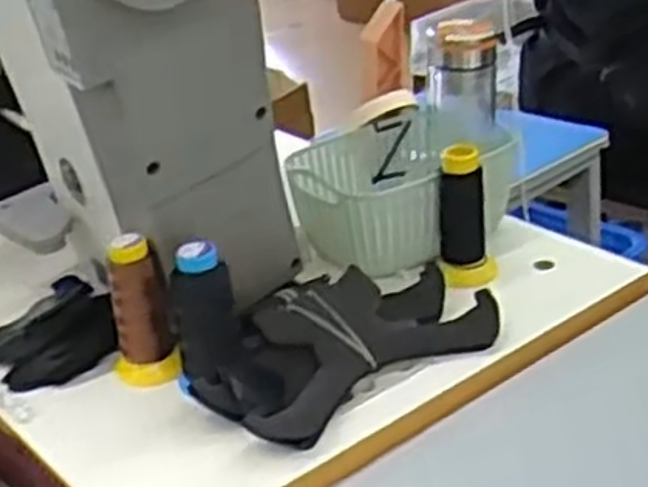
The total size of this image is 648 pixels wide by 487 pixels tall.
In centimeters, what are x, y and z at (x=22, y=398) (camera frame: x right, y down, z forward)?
(-24.7, 12.7, 85.3)

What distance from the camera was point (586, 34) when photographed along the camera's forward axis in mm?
1687

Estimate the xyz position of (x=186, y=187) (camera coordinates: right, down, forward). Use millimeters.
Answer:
(-107, -43, 813)

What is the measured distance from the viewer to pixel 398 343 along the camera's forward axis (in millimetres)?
835

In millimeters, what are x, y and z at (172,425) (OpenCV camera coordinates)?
(-118, 142, 806)

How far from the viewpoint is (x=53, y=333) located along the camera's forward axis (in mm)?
889

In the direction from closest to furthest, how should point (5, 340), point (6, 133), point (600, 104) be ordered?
point (5, 340) < point (6, 133) < point (600, 104)

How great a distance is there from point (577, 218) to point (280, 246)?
1.864 feet

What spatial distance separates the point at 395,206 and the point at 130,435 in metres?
0.318

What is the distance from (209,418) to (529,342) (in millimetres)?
271

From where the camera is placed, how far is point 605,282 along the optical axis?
0.933 metres

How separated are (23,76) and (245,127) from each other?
0.648 ft

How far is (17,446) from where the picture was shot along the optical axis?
31.67 inches

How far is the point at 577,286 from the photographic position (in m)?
0.940

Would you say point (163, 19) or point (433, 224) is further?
point (433, 224)

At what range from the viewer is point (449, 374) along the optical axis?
828 millimetres

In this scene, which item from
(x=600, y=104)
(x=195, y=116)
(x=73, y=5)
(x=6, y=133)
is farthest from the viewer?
(x=600, y=104)

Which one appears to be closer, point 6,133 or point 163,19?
point 163,19

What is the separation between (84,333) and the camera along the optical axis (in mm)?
879

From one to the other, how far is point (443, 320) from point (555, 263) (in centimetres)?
14.8

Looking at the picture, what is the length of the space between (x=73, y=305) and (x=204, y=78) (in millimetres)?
256

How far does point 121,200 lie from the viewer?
0.836 m

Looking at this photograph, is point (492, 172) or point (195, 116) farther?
point (492, 172)
